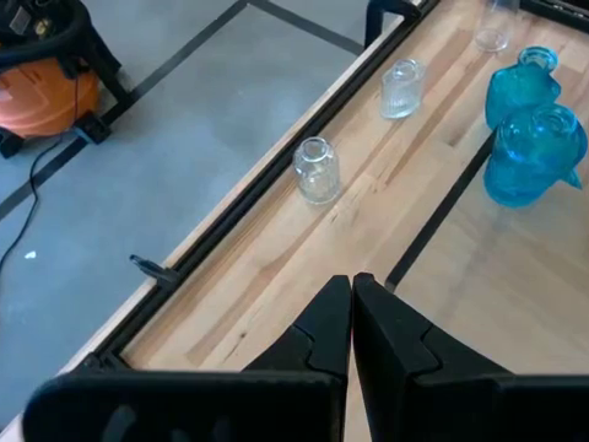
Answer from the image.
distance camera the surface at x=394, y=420 Its depth is about 0.07 m.
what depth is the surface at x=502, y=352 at Estimated at 0.32 m.
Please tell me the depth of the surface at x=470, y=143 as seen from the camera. Roughly 0.58 m from the viewpoint.
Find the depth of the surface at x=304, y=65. The depth is 1.89 m.
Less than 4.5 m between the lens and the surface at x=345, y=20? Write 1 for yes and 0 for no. 1
